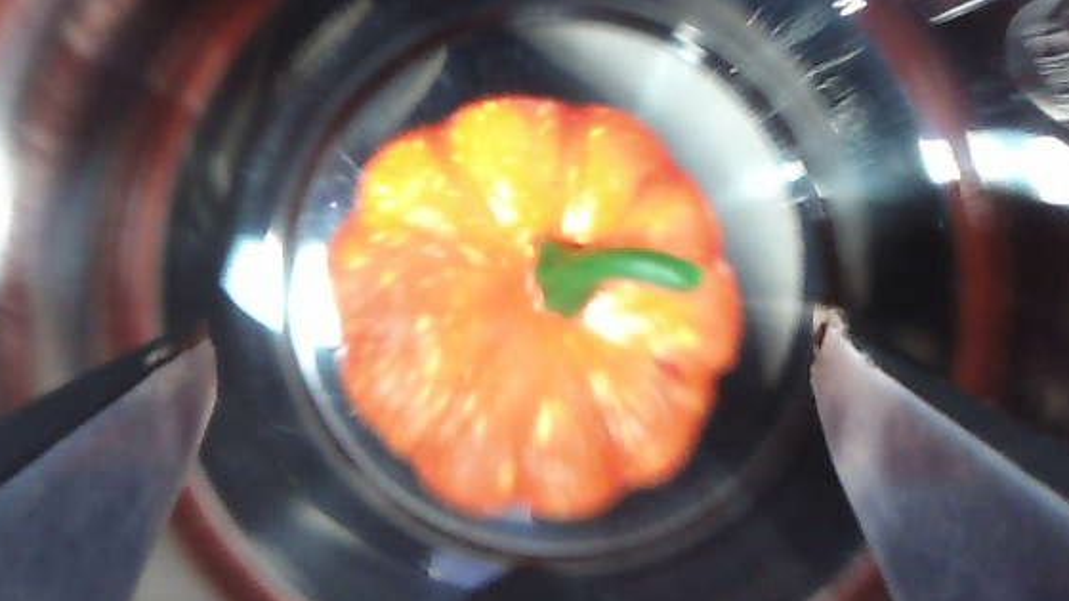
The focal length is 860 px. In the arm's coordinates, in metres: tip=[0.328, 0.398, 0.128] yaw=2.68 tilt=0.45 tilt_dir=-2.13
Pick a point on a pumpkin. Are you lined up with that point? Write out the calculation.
Pumpkin: pixel (533, 281)
Spot straight below the gripper: (513, 339)
Gap right in the image ≈ 0.004 m
Gap up in the image ≈ 0.010 m
Image right, in the arm's axes = (cos(yaw), sin(yaw)) = (cos(2.68), sin(2.68)) = (-0.895, 0.445)
Image up, in the arm's axes = (-sin(yaw), cos(yaw)) = (-0.445, -0.895)
Move = gap right × image right + gap up × image up = 0.004 × (-0.895, 0.445) + 0.010 × (-0.445, -0.895) = (-0.008, -0.007) m
New position = tip + move = (0.328, 0.398) + (-0.008, -0.007) = (0.320, 0.391) m
Distance to move = √((-0.008)² + (-0.007)²) = 0.011 m
Lined up (within 0.02 m)? 0.011 < 0.02, so yes
